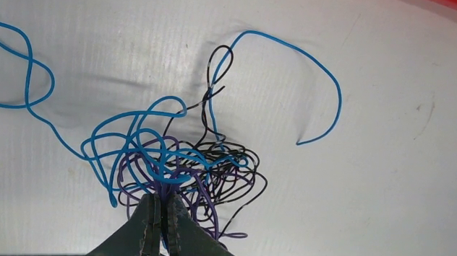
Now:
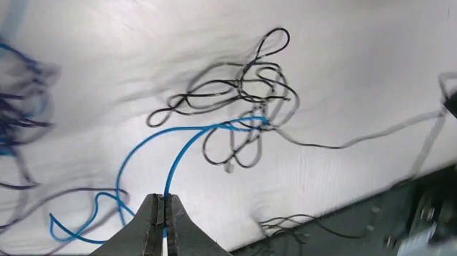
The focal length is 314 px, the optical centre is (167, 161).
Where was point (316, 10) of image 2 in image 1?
[390, 153]
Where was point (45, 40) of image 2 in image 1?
[222, 110]
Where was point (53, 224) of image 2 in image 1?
hidden
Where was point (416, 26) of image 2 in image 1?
[450, 188]
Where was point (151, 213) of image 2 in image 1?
on the gripper
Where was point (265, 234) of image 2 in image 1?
out of view
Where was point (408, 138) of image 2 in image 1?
out of view
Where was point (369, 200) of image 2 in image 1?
out of view
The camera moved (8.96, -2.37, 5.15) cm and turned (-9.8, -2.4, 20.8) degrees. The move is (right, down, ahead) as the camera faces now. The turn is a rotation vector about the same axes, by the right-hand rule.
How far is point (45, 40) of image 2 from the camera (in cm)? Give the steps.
Same point in image 1: (222, 110)
Lens distortion: small
Without the rotation = (222, 110) rotated by (9.8, 2.4, -20.8) degrees = (205, 33)
Disparity in x = 205 - 45 = 160 px
Pixels from centre = 205 - 167 = 38 px
Depth = (focal length · move right - pixels from centre · move ahead) / disparity = (314 · 8.96 - 38 · 5.15) / 160 = (2813.44 - 195.7) / 160 = 2617.74 / 160 = 16.4 cm
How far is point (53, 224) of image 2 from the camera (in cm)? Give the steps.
Same point in image 1: hidden, so can't triangulate
Depth by eye ≈ 21.1 cm
